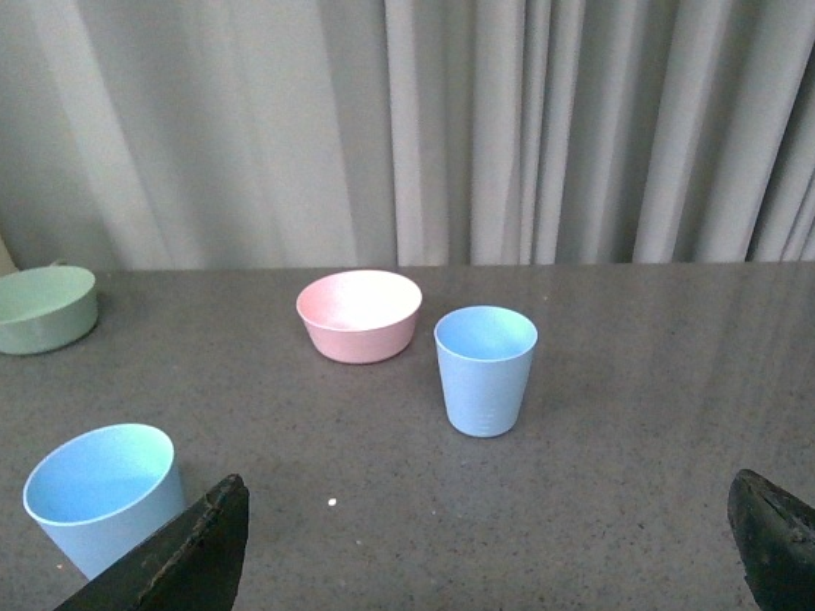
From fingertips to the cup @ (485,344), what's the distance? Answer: Around 14.8in, I'd say.
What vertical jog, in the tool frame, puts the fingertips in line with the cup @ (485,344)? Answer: It's 6.2in down.
